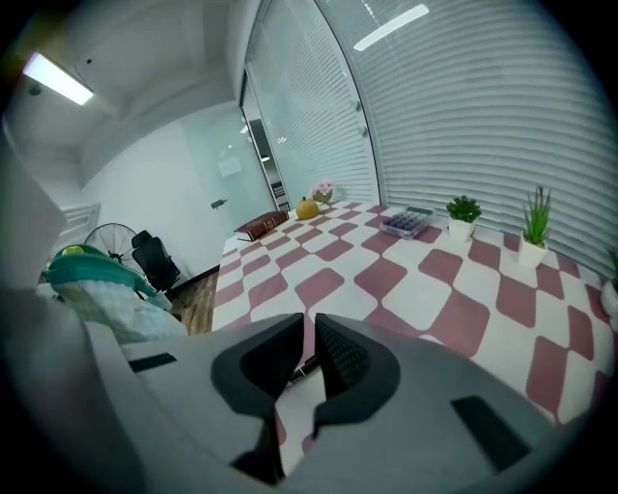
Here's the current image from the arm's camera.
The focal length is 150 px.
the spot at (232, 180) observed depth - 1837 mm
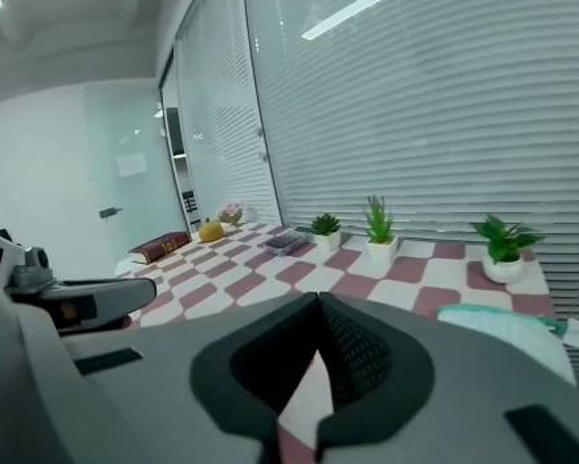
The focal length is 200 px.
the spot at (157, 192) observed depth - 2073 mm
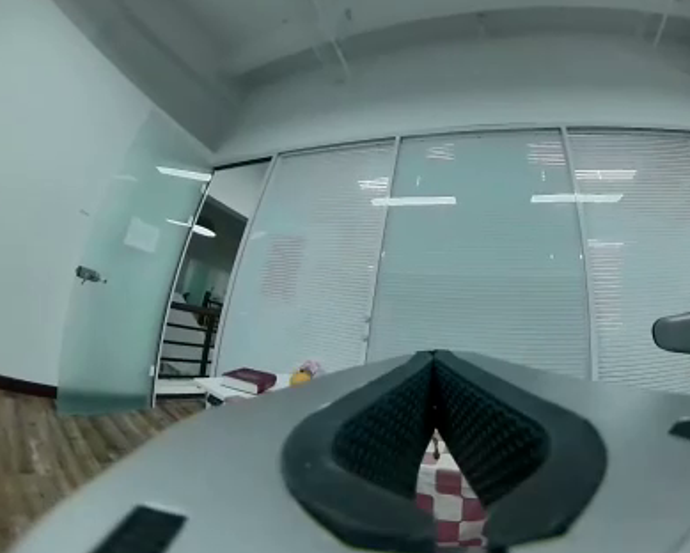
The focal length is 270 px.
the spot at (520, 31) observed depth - 1230 mm
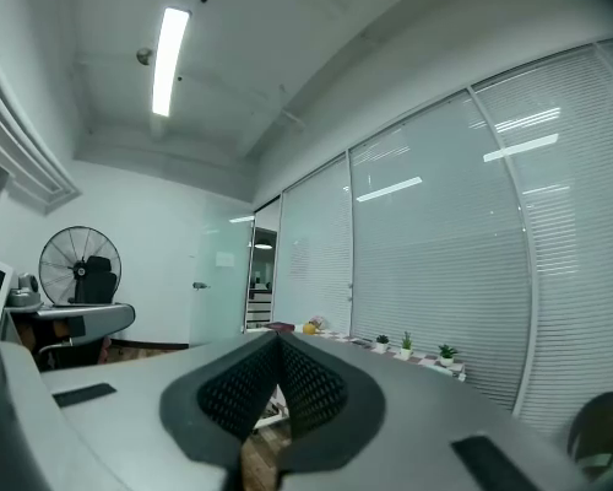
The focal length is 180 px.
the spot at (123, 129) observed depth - 1797 mm
